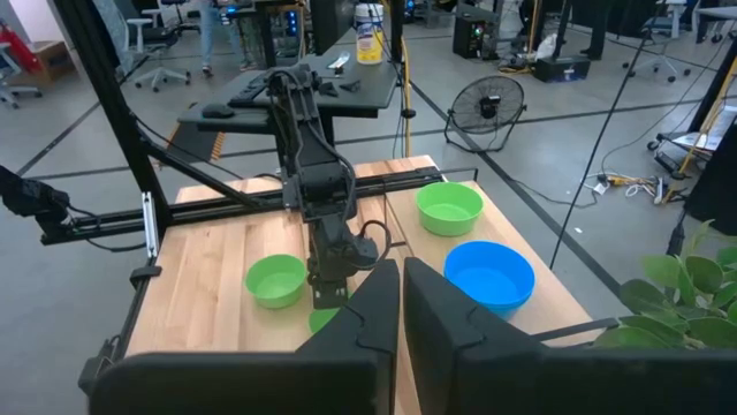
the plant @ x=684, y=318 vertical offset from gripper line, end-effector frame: Down by 4.2 inches
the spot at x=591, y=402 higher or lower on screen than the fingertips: Lower
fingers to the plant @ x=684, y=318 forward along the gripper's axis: 4.7 inches
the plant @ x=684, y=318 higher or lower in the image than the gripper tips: Lower
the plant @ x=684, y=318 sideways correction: Right by 8.4 inches
